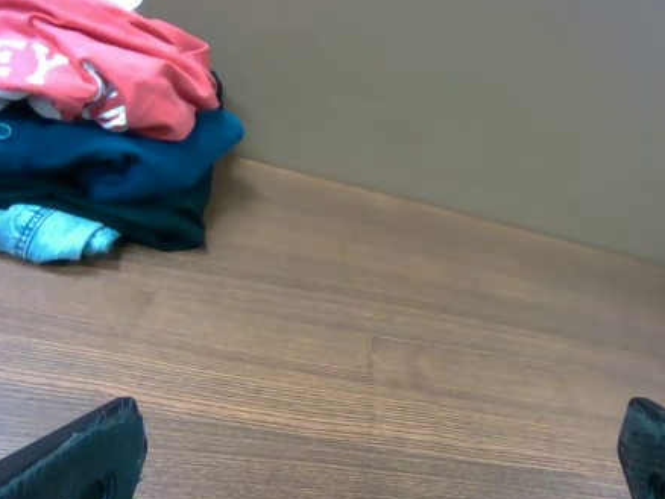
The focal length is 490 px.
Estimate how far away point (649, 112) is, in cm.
59.0
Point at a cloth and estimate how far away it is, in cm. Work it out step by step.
Location: (32, 232)
Opposite edges: (1, 252), (10, 206)
Apparent span = √((10 - 1)² + (252 - 206)²) = 47 px
Physical span ≈ 3.2 cm
Depth = focal length × physical span / apparent span = 490 × 3.2 / 47 = 33.4 cm
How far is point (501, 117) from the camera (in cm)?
58.4
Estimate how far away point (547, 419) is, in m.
0.367
